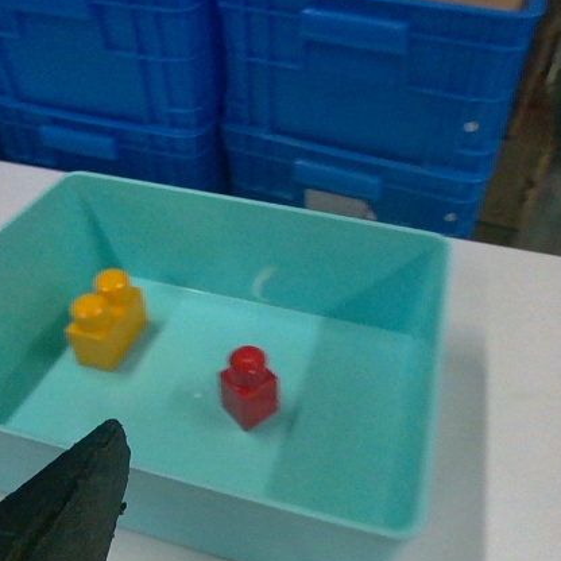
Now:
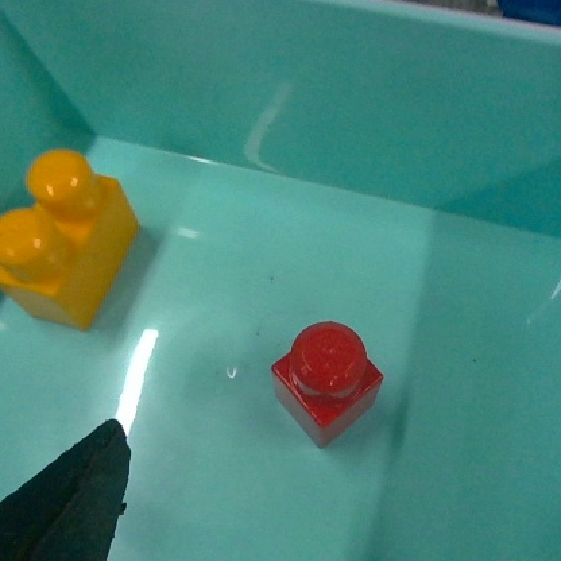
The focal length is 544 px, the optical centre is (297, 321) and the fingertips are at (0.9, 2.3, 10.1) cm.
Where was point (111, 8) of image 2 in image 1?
[149, 207]
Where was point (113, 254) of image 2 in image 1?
[133, 330]
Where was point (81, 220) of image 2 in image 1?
[120, 305]
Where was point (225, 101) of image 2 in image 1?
[204, 254]
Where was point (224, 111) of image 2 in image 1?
[203, 260]
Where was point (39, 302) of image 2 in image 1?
[88, 349]
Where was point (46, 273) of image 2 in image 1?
[98, 327]
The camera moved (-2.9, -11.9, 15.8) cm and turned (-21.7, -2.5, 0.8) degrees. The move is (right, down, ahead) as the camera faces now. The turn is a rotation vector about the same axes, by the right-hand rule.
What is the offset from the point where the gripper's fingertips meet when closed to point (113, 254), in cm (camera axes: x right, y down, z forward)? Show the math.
Match in image 1: (133, 330)
Lens distortion: small
With the camera's turn undone = (133, 330) rotated by (21.7, 2.5, -0.8) degrees = (147, 118)
Parallax in y = 118 - 254 = -136 px
Pixels from centre = 118 - 321 = -203 px
Depth = (focal length · move down - pixels from centre · move ahead) / parallax = (544 · (-11.9) - (-203) · 15.8) / (-136) = (-6473.6 - (-3207.4)) / (-136) = -3266.2 / (-136) = 24.0 cm
Right of the camera = (x - centre x) · depth / focal length = (113 - 297) · 24.0 / 544 = -8.1 cm
Down from the camera = (y - centre y) · depth / focal length = (254 - 321) · 24.0 / 544 = -3.0 cm
Offset = (right, down, depth) - fingertips = (-8.1, -3.0, 24.0) - (0.9, 2.3, 10.1) = (-9.0, -5.3, 13.9) cm
Between the fingers? no
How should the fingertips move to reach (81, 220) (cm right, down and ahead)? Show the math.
Match in image 1: (120, 305)
Lens distortion: small
With the camera's turn undone = (120, 305) rotated by (21.7, 2.5, -0.8) degrees = (130, 90)
Parallax in y = 90 - 220 = -130 px
Pixels from centre = 90 - 321 = -231 px
Depth = (focal length · move down - pixels from centre · move ahead) / parallax = (544 · (-11.9) - (-231) · 15.8) / (-130) = (-6473.6 - (-3649.8)) / (-130) = -2823.8 / (-130) = 21.7 cm
Right of the camera = (x - centre x) · depth / focal length = (81 - 297) · 21.7 / 544 = -8.6 cm
Down from the camera = (y - centre y) · depth / focal length = (220 - 321) · 21.7 / 544 = -4.0 cm
Offset = (right, down, depth) - fingertips = (-8.6, -4.0, 21.7) - (0.9, 2.3, 10.1) = (-9.5, -6.3, 11.6) cm
Between the fingers? no
